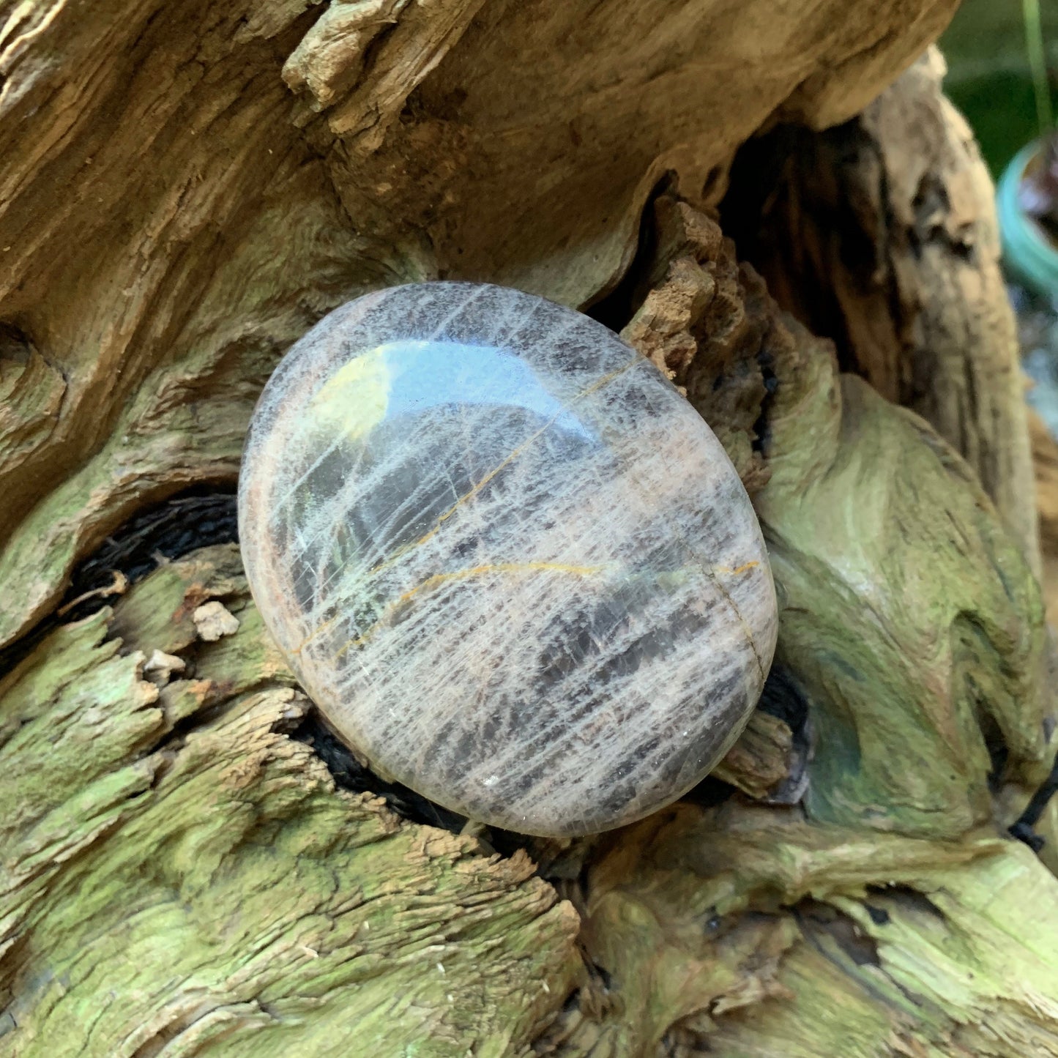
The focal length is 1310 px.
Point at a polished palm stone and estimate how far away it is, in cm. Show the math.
Pixel: (506, 558)
Edge pixels: (311, 333), (696, 782)
Apparent span = sqrt((696 - 311)**2 + (782 - 333)**2) = 591 px
Actual span ~ 6.3 cm
Distance from the camera = focal length * actual span / apparent span = 1310 * 6.3 / 591 = 14.0 cm
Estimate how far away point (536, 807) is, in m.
0.141
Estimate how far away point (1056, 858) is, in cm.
16.9
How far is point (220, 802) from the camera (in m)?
0.151
